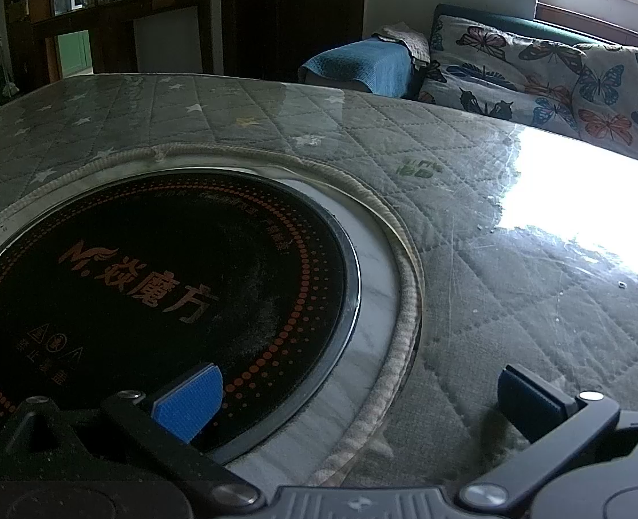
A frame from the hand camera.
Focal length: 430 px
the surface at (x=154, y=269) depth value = 214 millimetres
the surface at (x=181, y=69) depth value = 2388 millimetres
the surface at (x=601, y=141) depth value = 1234 millimetres
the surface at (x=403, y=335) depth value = 174 millimetres
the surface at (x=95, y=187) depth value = 290 millimetres
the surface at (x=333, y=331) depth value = 181 millimetres
